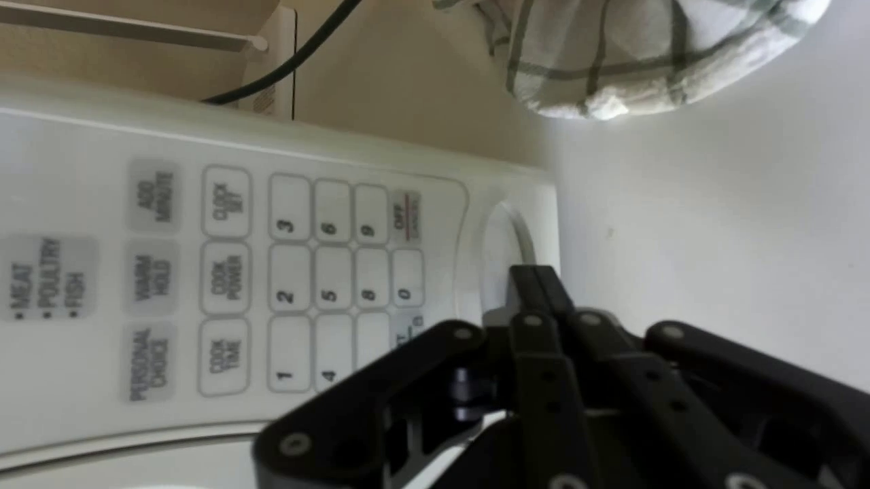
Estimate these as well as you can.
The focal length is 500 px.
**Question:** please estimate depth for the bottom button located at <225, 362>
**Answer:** 12.2 cm

